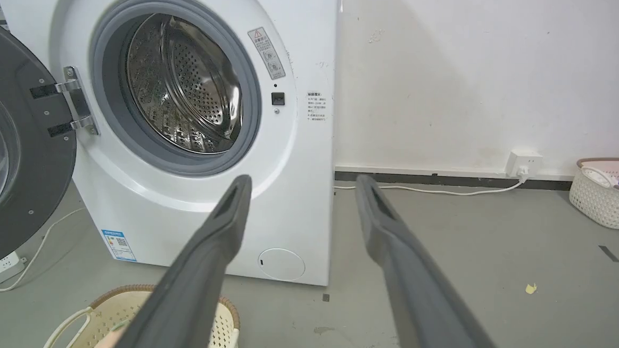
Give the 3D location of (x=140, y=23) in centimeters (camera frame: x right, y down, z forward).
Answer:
(-30.4, -27.1, 44.0)

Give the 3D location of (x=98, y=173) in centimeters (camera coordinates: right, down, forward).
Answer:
(-47.0, -0.2, 54.8)

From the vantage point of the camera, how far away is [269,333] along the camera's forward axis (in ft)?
1.871

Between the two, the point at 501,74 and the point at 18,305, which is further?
the point at 501,74

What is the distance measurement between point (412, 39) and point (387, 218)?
2.950 feet

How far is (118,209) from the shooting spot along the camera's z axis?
595 mm

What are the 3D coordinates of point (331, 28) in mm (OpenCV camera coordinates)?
(31, -205, 361)

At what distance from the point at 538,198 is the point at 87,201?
143.0cm

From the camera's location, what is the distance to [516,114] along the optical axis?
89.4 centimetres

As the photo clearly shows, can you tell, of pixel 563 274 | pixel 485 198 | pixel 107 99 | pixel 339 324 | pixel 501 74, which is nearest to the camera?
pixel 107 99

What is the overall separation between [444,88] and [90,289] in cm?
120.9

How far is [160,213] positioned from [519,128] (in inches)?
45.20

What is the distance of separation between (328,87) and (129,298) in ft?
1.802

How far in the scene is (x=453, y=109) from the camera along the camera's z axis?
908 millimetres

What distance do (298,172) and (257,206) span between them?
0.121 m

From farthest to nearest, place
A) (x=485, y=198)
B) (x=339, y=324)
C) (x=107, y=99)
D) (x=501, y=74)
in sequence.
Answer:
(x=485, y=198)
(x=501, y=74)
(x=339, y=324)
(x=107, y=99)

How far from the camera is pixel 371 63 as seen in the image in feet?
2.831

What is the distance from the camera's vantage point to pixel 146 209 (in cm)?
58.3

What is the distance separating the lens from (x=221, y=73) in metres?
0.762

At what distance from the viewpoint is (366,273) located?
70.8 centimetres

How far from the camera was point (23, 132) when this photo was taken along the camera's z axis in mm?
405

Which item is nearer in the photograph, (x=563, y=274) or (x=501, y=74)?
(x=563, y=274)

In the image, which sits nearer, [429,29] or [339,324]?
[339,324]
